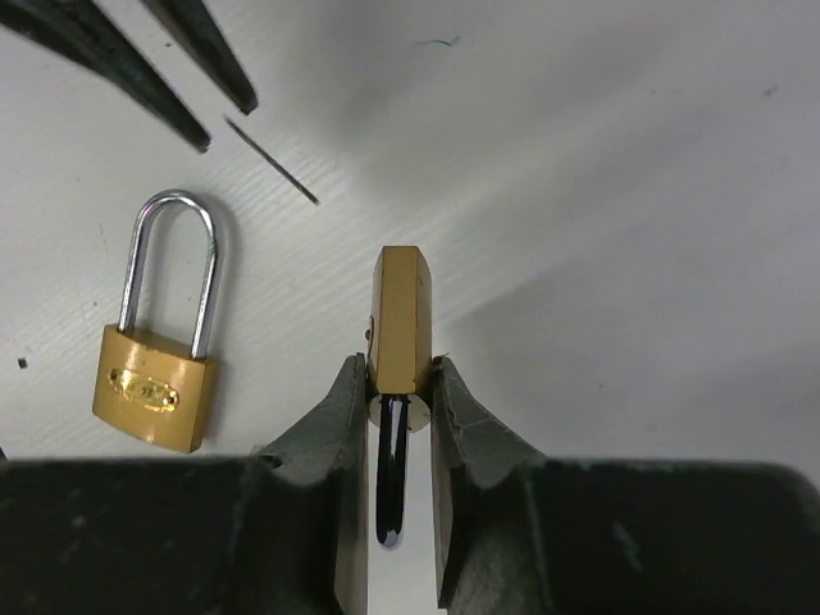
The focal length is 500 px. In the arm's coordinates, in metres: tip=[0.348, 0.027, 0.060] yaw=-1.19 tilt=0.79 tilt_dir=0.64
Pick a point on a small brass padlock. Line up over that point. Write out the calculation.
Small brass padlock: at (155, 381)
Going straight down, the gripper lands at: (438, 333)
Gap right in the image ≈ -0.124 m
Gap up in the image ≈ -0.025 m
Image right, in the arm's axes = (cos(yaw), sin(yaw)) = (cos(-1.19), sin(-1.19)) = (0.372, -0.928)
Image up, in the arm's axes = (-sin(yaw), cos(yaw)) = (0.928, 0.372)
Move = gap right * image right + gap up * image up = -0.124 * (0.372, -0.928) + (-0.025) * (0.928, 0.372) = (-0.069, 0.106) m
New position = tip + move = (0.348, 0.027) + (-0.069, 0.106) = (0.279, 0.133) m
Length of the move = sqrt((-0.069)^2 + 0.106^2) = 0.126 m
Lined up to begin with (within 0.02 m)? 0.126 >= 0.02, so no
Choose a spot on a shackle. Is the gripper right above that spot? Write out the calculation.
Shackle: at (169, 197)
Going straight down, the gripper lands at: (438, 333)
Gap right in the image ≈ -0.120 m
Gap up in the image ≈ 0.056 m
Image right, in the arm's axes = (cos(yaw), sin(yaw)) = (cos(-1.19), sin(-1.19)) = (0.372, -0.928)
Image up, in the arm's axes = (-sin(yaw), cos(yaw)) = (0.928, 0.372)
Move = gap right * image right + gap up * image up = -0.120 * (0.372, -0.928) + 0.056 * (0.928, 0.372) = (0.007, 0.132) m
New position = tip + move = (0.348, 0.027) + (0.007, 0.132) = (0.355, 0.159) m
Length of the move = sqrt(0.007^2 + 0.132^2) = 0.132 m
Lined up (within 0.02 m)? 0.132 >= 0.02, so no
